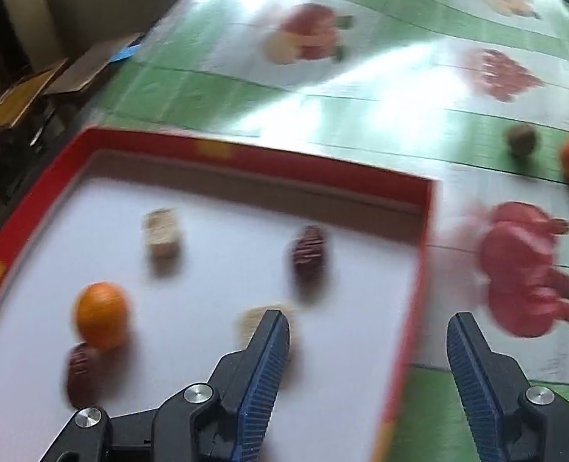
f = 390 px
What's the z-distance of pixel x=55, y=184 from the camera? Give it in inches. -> 10.2
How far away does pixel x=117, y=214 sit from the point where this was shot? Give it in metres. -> 0.248
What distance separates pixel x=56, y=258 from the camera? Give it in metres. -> 0.235
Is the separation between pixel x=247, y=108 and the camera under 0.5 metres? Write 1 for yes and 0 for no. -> 1
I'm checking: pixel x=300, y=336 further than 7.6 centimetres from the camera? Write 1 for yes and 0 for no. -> 1
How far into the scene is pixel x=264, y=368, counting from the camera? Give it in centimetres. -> 9.5
